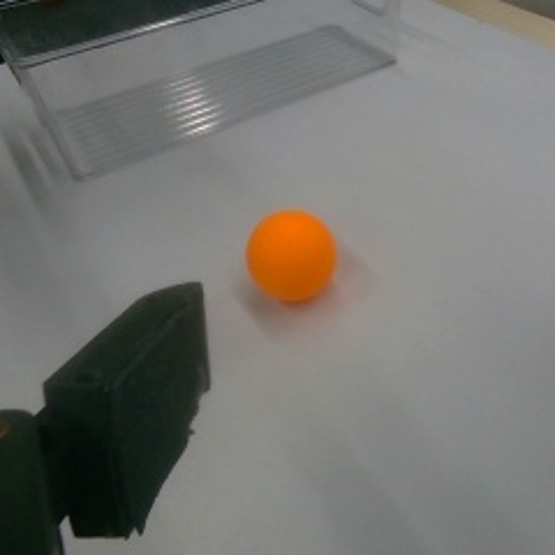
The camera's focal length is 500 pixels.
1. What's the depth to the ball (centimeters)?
Relative to the camera, the ball sits at a depth of 21.1 centimetres.
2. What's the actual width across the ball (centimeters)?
To grasp the ball, the gripper must open about 3.9 centimetres.
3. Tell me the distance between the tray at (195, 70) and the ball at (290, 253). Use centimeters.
The vector from the tray to the ball has a length of 17.2 centimetres.
